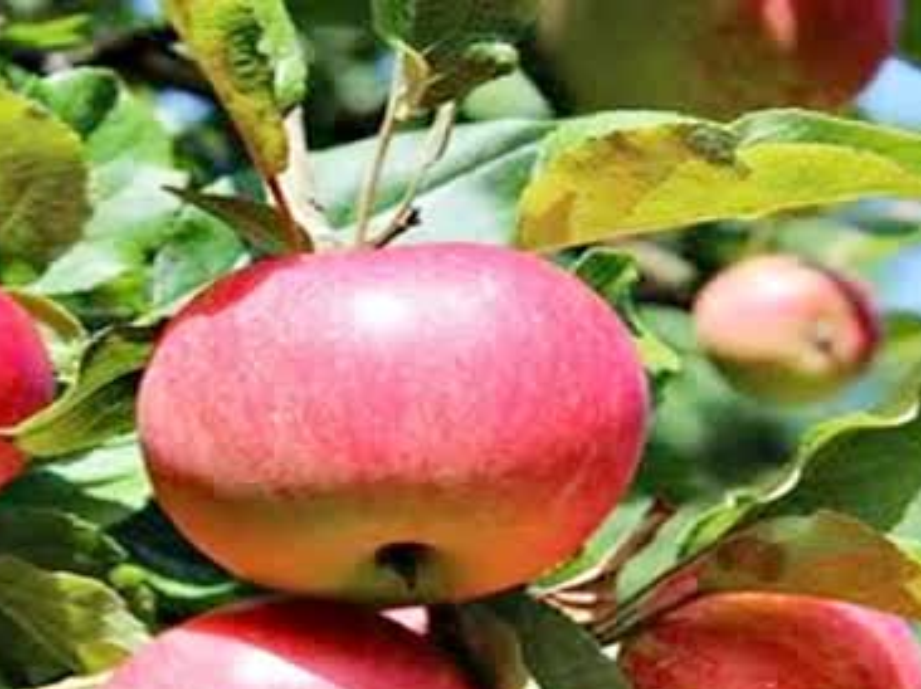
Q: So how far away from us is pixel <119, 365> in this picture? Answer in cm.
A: About 70.1 centimetres from the camera.
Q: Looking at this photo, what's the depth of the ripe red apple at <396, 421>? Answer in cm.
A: 66.4 centimetres from the camera.
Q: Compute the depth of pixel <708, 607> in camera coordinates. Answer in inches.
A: Its depth is about 28.9 inches.
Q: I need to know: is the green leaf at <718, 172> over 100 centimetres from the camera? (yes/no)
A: No.
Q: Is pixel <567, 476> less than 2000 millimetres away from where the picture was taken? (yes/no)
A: Yes.
